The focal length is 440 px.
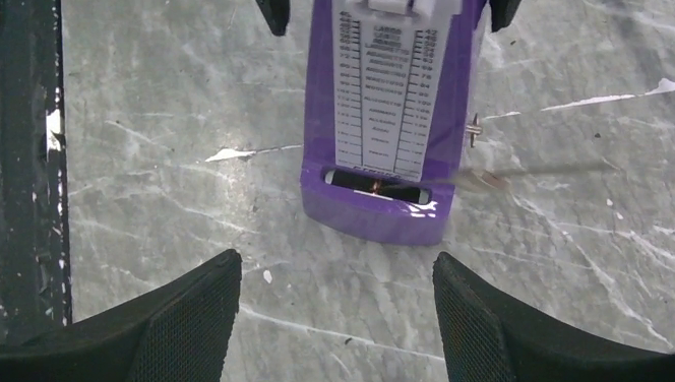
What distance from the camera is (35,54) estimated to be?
33.1 cm

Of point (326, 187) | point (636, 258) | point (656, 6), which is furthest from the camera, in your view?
point (656, 6)

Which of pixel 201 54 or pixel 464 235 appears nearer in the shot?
pixel 464 235

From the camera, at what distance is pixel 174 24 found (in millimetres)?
328

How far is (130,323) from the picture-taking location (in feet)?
0.29

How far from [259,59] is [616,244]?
0.27 metres

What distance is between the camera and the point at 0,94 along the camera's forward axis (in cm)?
32.6

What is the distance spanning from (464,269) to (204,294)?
7.2 cm

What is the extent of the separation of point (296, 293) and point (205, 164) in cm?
10.8

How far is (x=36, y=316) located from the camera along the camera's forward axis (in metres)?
0.29

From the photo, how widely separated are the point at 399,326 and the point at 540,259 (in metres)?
0.10

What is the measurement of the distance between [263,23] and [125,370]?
0.947 ft

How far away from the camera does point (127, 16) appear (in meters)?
0.33

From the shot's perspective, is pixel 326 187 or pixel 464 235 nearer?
pixel 326 187

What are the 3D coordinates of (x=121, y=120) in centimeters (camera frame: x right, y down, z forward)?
(-15.3, -5.0, 31.8)

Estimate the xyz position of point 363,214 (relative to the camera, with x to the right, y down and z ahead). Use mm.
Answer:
(14, 13, 236)

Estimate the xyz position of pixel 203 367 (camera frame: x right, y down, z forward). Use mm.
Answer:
(-35, 46, 115)

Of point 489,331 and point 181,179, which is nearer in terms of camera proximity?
point 489,331

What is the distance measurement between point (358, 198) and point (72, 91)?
0.24 metres

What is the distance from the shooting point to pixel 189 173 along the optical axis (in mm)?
306

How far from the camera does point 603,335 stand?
26.5 cm

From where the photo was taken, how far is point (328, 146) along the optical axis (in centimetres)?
20.2

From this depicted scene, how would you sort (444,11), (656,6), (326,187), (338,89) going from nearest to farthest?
(444,11) → (338,89) → (326,187) → (656,6)
